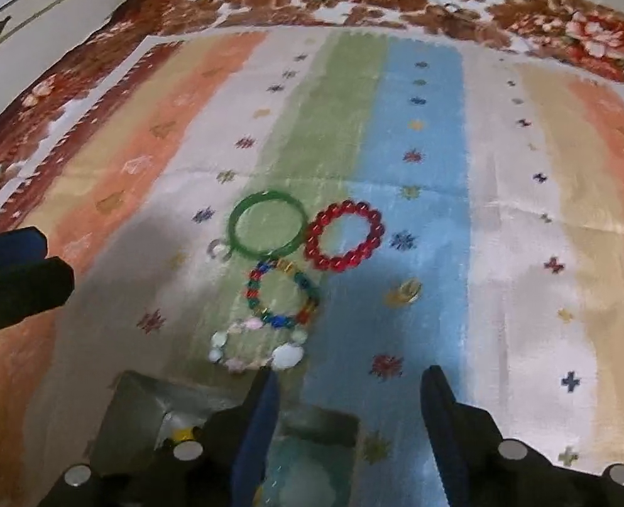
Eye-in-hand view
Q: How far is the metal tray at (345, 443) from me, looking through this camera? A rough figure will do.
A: The estimated depth of the metal tray at (345, 443) from the camera is 0.22 metres.
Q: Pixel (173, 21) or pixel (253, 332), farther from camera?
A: Of pixel (173, 21) and pixel (253, 332), the camera is farther from pixel (173, 21).
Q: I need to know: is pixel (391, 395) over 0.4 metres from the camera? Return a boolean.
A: false
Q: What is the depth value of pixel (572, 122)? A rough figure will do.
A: Relative to the camera, pixel (572, 122) sits at a depth of 0.43 metres.
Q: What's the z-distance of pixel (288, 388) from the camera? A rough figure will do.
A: The estimated depth of pixel (288, 388) from the camera is 0.26 metres.
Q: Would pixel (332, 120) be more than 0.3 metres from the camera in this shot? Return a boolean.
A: true
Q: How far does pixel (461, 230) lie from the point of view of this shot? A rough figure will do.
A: Along the camera's viewing axis, pixel (461, 230) is 0.33 metres out.
